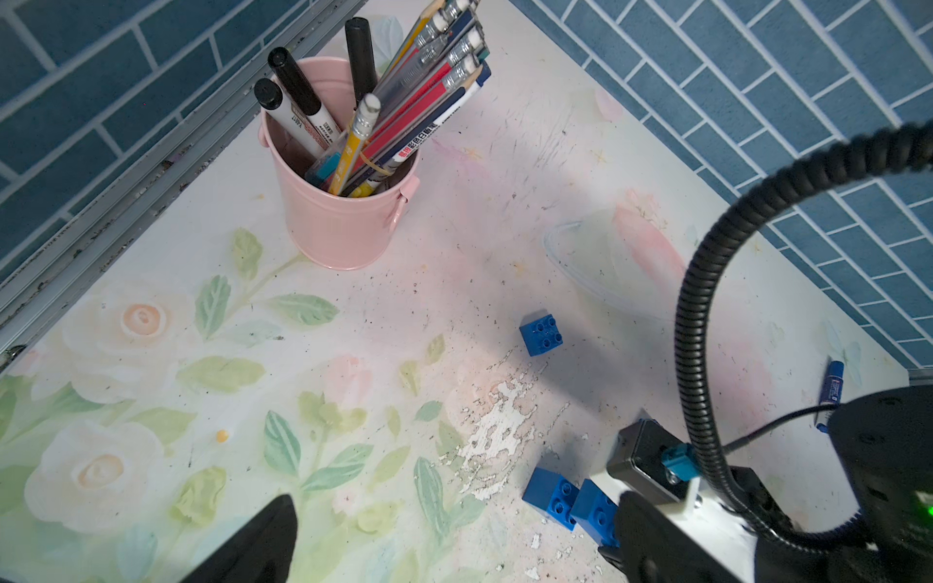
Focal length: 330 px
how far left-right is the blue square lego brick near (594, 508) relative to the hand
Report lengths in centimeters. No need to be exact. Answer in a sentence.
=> Measured left/right from the fingertips, the blue square lego brick near (594, 508) sits 10 cm right.
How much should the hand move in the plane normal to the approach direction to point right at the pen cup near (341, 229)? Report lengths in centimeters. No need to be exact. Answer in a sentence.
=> The in-plane displacement from the gripper axis to the pen cup near (341, 229) amounts to 8 cm left and 3 cm up.
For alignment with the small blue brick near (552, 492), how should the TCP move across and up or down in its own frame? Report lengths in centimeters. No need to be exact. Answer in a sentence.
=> Aligning the claw with the small blue brick near (552, 492) in the gripper's frame takes 8 cm right and 17 cm down.
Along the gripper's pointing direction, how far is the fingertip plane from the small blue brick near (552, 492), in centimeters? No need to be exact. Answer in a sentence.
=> The approach-axis offset between the TCP and the small blue brick near (552, 492) is 12 cm.
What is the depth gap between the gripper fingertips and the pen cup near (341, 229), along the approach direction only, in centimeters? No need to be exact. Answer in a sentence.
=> The forward offset of the pen cup near (341, 229) from the gripper's fingertips along the approach axis is 16 cm.
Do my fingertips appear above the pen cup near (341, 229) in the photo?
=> No.
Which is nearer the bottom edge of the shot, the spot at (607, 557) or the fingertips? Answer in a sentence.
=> The spot at (607, 557) is closer to the bottom edge than the fingertips.
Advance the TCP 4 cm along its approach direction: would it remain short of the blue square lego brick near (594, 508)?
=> Yes
